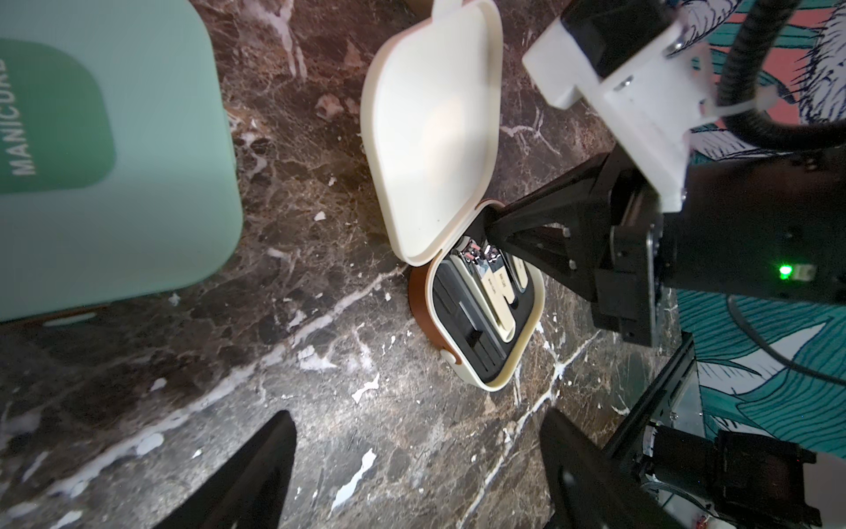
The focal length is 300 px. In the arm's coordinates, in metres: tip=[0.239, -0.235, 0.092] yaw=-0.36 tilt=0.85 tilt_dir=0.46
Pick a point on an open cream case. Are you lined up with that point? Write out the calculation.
Open cream case: pixel (485, 329)
Going straight down, the gripper lands at: (325, 374)
Error right in the picture ≈ 0.109 m
Error up in the picture ≈ 0.015 m
Picture right, in the arm's axes = (cos(yaw), sin(yaw)) = (cos(-0.36), sin(-0.36)) = (0.936, -0.352)
Picture up, in the arm's axes = (-sin(yaw), cos(yaw)) = (0.352, 0.936)
Move = error right × picture right + error up × picture up = 0.109 × (0.936, -0.352) + 0.015 × (0.352, 0.936) = (0.107, -0.024) m
Goal = tip + move = (0.239, -0.235) + (0.107, -0.024) = (0.346, -0.259) m
Length of the move = √(0.107² + (-0.024)²) = 0.110 m
Lined up (within 0.02 m)? 0.110 ≥ 0.02, so no
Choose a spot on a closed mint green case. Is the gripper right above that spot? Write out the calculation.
Closed mint green case: pixel (114, 160)
Going straight down, the gripper lands at: (325, 374)
Error right in the picture ≈ -0.082 m
Error up in the picture ≈ 0.079 m
Picture right, in the arm's axes = (cos(yaw), sin(yaw)) = (cos(-0.36), sin(-0.36)) = (0.936, -0.352)
Picture up, in the arm's axes = (-sin(yaw), cos(yaw)) = (0.352, 0.936)
Move = error right × picture right + error up × picture up = -0.082 × (0.936, -0.352) + 0.079 × (0.352, 0.936) = (-0.049, 0.103) m
Goal = tip + move = (0.239, -0.235) + (-0.049, 0.103) = (0.190, -0.132) m
Length of the move = √((-0.049)² + 0.103²) = 0.114 m
Lined up (within 0.02 m)? 0.114 ≥ 0.02, so no
